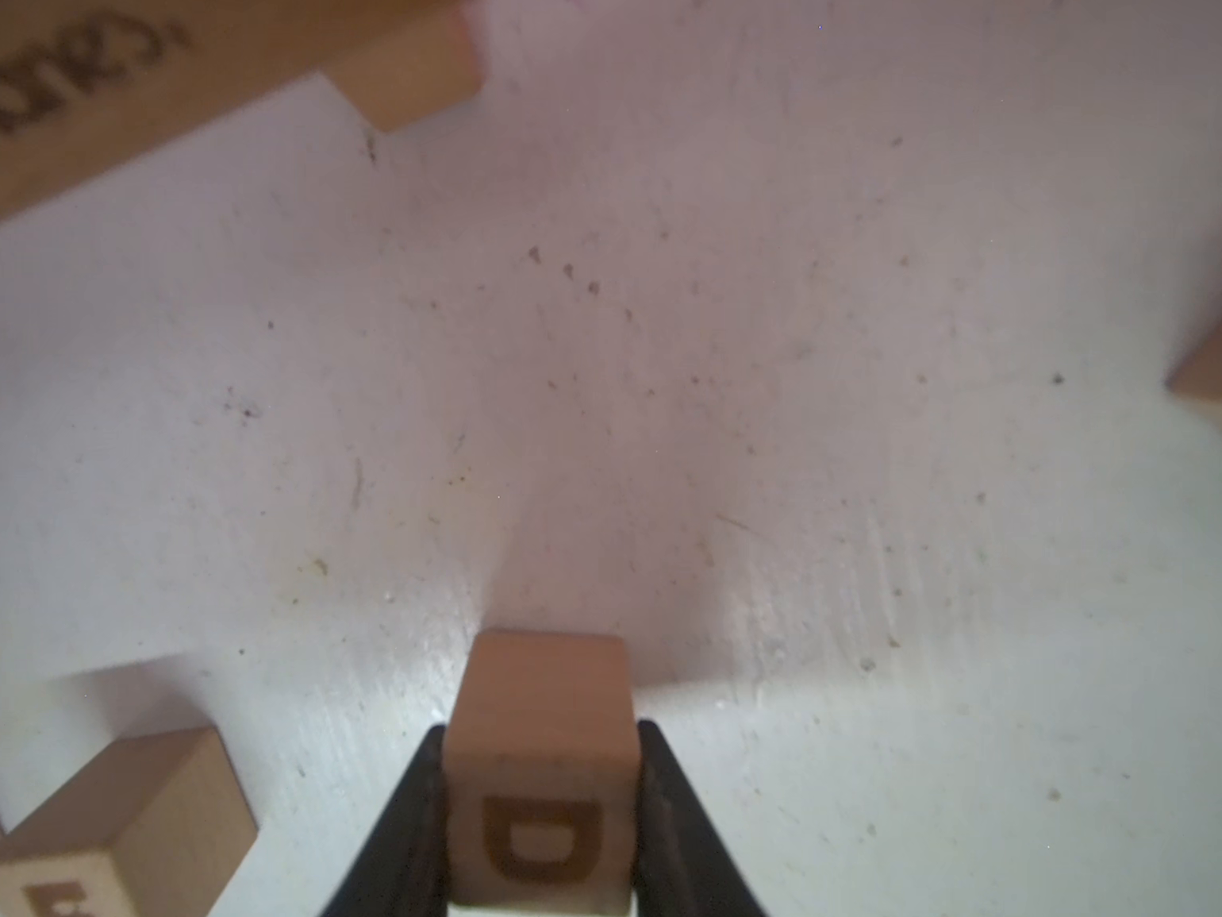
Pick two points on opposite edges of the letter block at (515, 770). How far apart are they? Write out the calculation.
Physical span ≈ 2.8 cm
Endpoints: (443, 766), (638, 778)
Span in pixels = √((638 − 443)² + (778 − 766)²) = 195 px
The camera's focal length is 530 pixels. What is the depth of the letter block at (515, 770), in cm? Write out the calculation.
Distance = focal length × physical span ÷ span in pixels = 530 × 2.8 ÷ 195 = 7.6 cm
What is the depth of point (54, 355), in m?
0.11
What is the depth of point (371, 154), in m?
0.09
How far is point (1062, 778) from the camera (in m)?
0.10
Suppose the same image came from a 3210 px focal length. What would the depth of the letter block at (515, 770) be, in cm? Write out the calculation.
Distance = focal length × physical span ÷ span in pixels = 3210 × 2.8 ÷ 195 = 46.1 cm
